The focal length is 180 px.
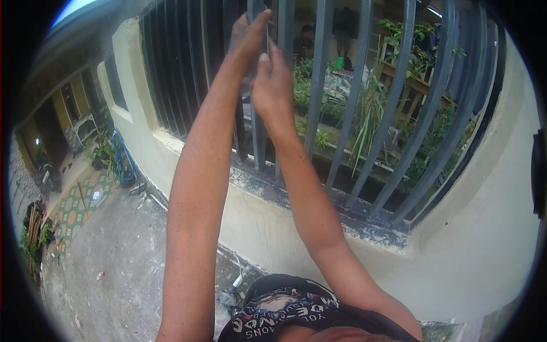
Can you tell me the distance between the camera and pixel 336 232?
29.3 cm

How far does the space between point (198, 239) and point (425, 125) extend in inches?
14.33

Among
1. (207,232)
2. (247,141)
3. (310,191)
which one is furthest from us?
(247,141)

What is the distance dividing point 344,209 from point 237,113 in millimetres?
353

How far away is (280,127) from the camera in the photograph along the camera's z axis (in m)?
0.240

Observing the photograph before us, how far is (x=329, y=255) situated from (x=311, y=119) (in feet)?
0.810

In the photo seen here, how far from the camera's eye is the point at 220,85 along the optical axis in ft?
0.715

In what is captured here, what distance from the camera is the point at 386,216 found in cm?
37.5

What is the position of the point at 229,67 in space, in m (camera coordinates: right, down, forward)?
(-0.072, -0.158, 0.219)

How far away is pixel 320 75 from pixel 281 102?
86 mm

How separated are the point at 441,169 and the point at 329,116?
4.382ft

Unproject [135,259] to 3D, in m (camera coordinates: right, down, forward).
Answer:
(-1.694, 1.018, 1.377)

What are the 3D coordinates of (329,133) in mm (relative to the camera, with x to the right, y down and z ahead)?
(448, -353, 1455)

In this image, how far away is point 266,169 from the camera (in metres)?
0.474

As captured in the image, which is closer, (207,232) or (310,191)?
(207,232)

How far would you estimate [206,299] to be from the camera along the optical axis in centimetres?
15.8

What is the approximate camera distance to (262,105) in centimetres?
22.9

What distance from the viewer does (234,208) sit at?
1.929 feet

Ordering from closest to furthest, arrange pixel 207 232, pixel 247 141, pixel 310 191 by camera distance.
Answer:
pixel 207 232, pixel 310 191, pixel 247 141

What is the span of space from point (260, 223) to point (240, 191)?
0.140m

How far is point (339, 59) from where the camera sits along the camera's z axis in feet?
8.571
